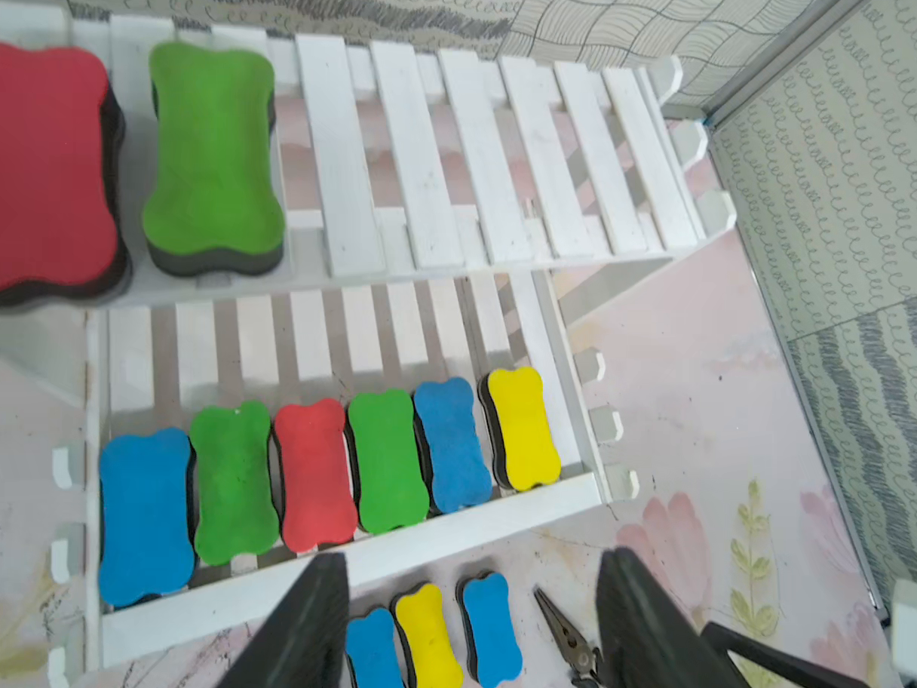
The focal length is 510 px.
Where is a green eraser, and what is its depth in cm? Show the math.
Location: (213, 156)
Opposite edges: (213, 50), (213, 271)
Size in the image = 271 - 50 = 221 px
Physical size ≈ 7.0 cm
Distance from the camera = focal length * physical size / size in the image = 510 * 7.0 / 221 = 16.2 cm
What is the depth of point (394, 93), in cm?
21.3
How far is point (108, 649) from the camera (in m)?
0.225
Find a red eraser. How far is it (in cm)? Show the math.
Location: (24, 165)
Opposite edges: (20, 47), (30, 304)
Size in the image = sqrt((30 - 20)^2 + (304 - 47)^2) = 257 px
Physical size ≈ 7.1 cm
Distance from the camera = focal length * physical size / size in the image = 510 * 7.1 / 257 = 14.1 cm
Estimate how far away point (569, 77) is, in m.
0.254
